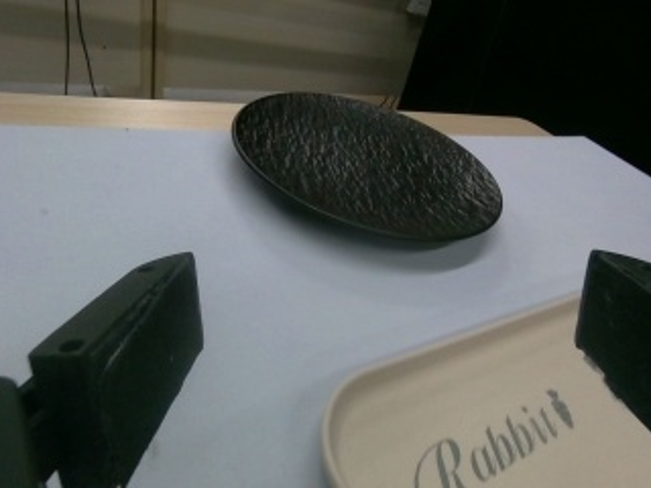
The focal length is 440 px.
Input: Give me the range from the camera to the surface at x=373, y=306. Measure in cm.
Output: The depth of the surface at x=373, y=306 is 23.4 cm.
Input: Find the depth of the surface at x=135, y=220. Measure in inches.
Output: The distance between the lens and the surface at x=135, y=220 is 9.4 in.
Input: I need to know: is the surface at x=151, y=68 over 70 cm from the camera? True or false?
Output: True.
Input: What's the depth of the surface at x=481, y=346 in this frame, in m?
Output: The camera is separated from the surface at x=481, y=346 by 0.222 m.
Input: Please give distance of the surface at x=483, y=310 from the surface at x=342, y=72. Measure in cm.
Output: The vector from the surface at x=483, y=310 to the surface at x=342, y=72 has a length of 161.0 cm.
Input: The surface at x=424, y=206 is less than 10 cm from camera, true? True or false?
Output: False.
